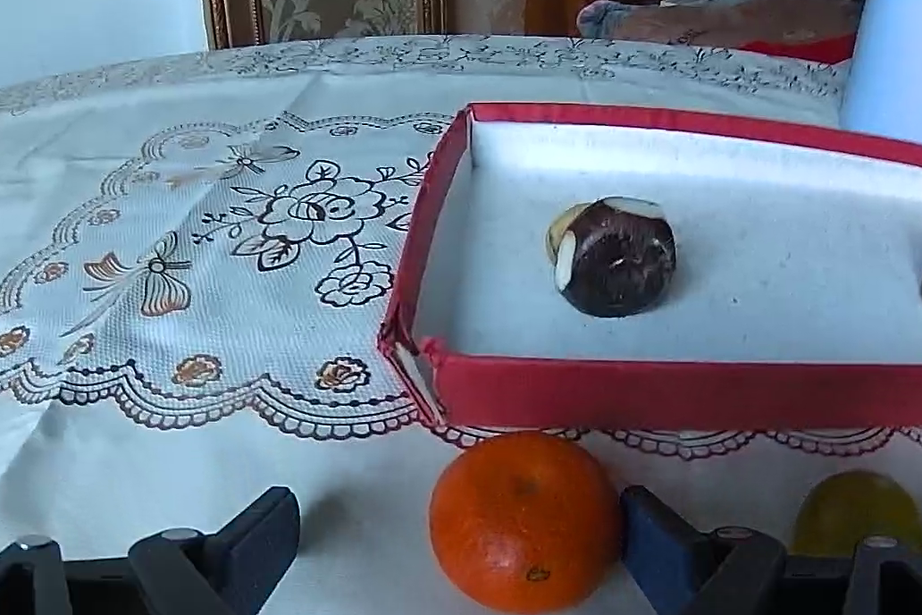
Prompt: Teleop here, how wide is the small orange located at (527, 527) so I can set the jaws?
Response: roughly 4 cm

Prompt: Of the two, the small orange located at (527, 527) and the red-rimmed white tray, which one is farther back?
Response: The more distant is the red-rimmed white tray.

